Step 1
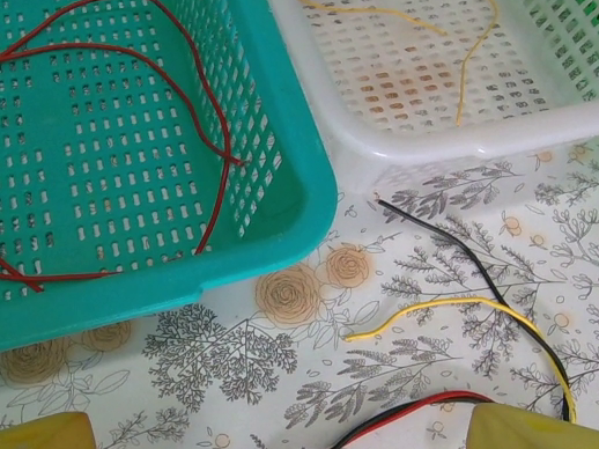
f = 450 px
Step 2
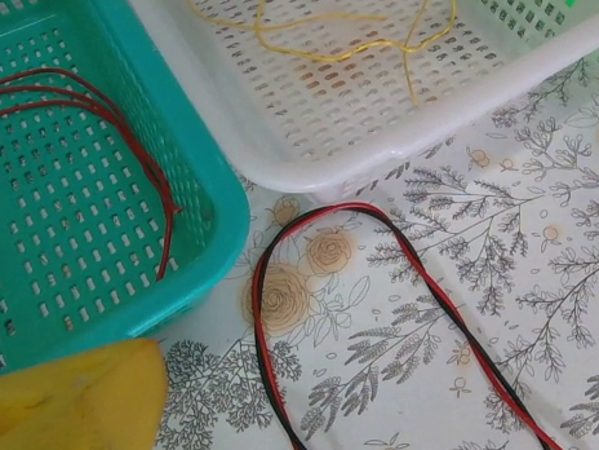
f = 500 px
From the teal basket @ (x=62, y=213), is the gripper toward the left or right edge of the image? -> right
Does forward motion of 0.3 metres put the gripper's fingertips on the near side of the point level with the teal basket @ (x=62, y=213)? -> no
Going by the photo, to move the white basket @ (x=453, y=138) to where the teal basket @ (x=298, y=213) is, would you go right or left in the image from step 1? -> left
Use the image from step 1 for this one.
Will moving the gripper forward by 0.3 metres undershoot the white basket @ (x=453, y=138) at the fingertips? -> no
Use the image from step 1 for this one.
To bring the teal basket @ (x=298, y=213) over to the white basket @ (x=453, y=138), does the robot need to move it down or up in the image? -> up
